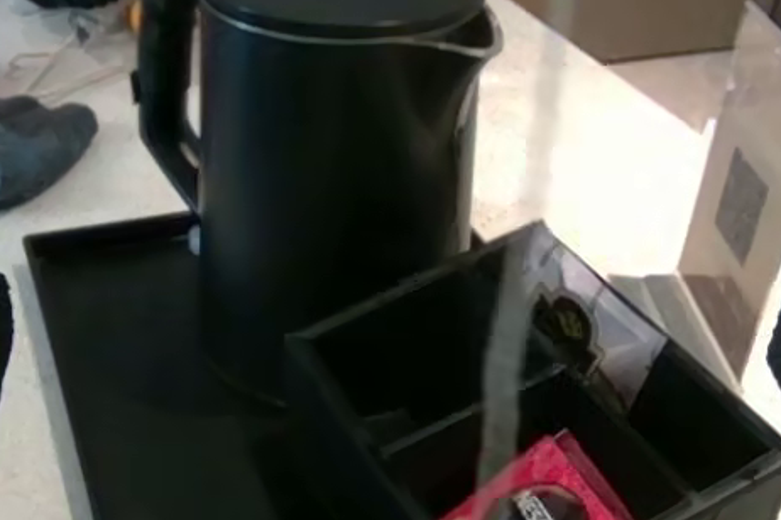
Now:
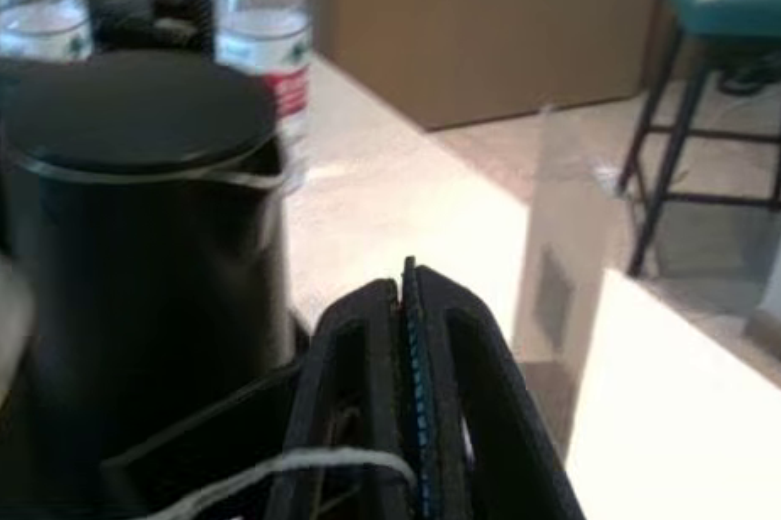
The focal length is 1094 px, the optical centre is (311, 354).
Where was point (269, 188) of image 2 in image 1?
[478, 59]
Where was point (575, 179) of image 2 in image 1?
[780, 77]
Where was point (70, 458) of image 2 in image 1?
[243, 334]
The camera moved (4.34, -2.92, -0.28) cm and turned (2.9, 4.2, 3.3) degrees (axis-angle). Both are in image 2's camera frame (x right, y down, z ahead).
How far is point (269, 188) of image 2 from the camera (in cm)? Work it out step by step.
Same point in image 1: (478, 59)
Lens distortion: small
With the camera's turn undone = (478, 59) rotated by (-2.9, -4.2, -3.3) degrees = (380, 113)
Shift in x = 380 - 269 = 111 px
Pixels from centre = 380 - 311 = 69 px
Depth = (focal length · move right - pixels from centre · move ahead) / shift = (1094 · 4.34 - 69 · (-0.28)) / 111 = (4747.96 - (-19.32)) / 111 = 4767.28 / 111 = 42.9 cm
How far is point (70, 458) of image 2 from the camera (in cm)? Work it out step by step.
Same point in image 1: (243, 334)
Lens distortion: small
With the camera's turn undone = (243, 334) rotated by (-2.9, -4.2, -3.3) degrees = (163, 396)
Shift in x = 163 - 70 = 93 px
Pixels from centre = 163 - 311 = -148 px
Depth = (focal length · move right - pixels from centre · move ahead) / shift = (1094 · 4.34 - (-148) · (-0.28)) / 93 = (4747.96 - 41.44) / 93 = 4706.52 / 93 = 50.6 cm
